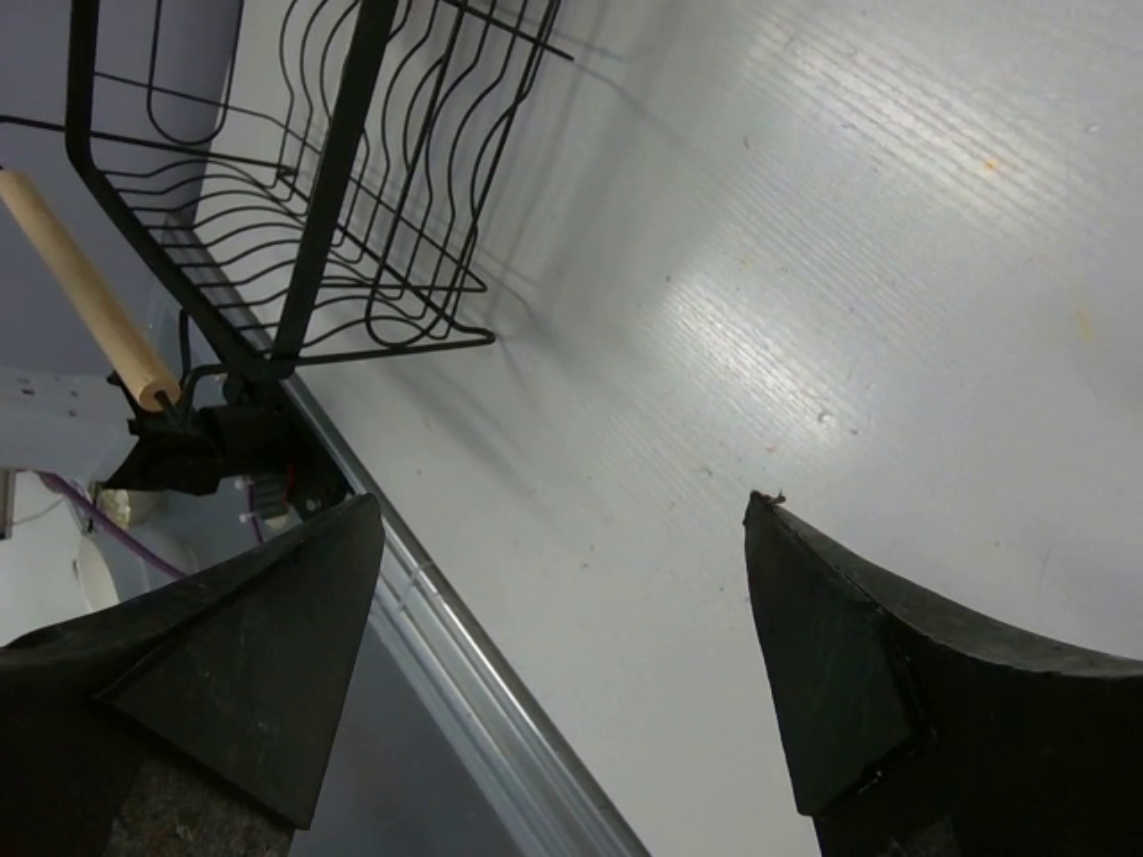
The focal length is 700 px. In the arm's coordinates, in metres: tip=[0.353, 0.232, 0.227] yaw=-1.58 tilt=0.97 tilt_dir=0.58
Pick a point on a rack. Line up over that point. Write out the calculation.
Rack: at (331, 191)
Going straight down, the gripper lands at: (876, 421)
Error right in the picture ≈ -0.180 m
Error up in the picture ≈ 0.098 m
Picture right, in the arm's axes = (cos(yaw), sin(yaw)) = (cos(-1.58), sin(-1.58)) = (-0.009, -1.000)
Picture up, in the arm's axes = (-sin(yaw), cos(yaw)) = (1.000, -0.009)
Move = error right × picture right + error up × picture up = -0.180 × (-0.009, -1.000) + 0.098 × (1.000, -0.009) = (0.100, 0.179) m
Target = tip + move = (0.353, 0.232) + (0.100, 0.179) = (0.453, 0.411) m
Distance to move = √(0.100² + 0.179²) = 0.205 m
Lined up to begin with (within 0.02 m)? 0.205 ≥ 0.02, so no
